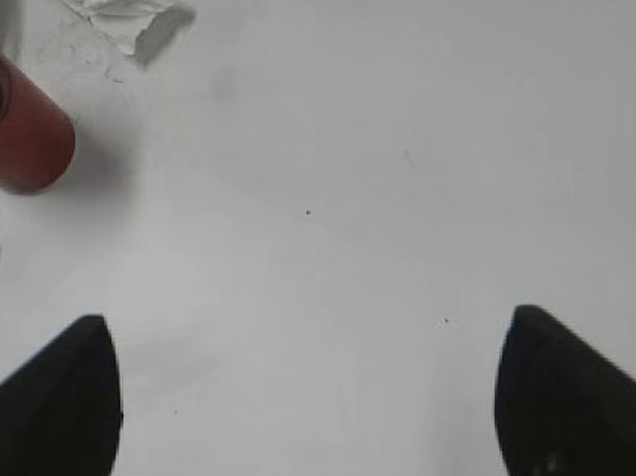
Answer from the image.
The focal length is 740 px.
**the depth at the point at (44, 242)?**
As far as I can tell, the point at (44, 242) is 40.7 cm from the camera.

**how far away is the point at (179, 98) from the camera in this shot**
The estimated depth of the point at (179, 98) from the camera is 42.0 cm.

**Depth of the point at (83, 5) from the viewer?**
From the viewpoint of this photo, the point at (83, 5) is 41.3 cm away.

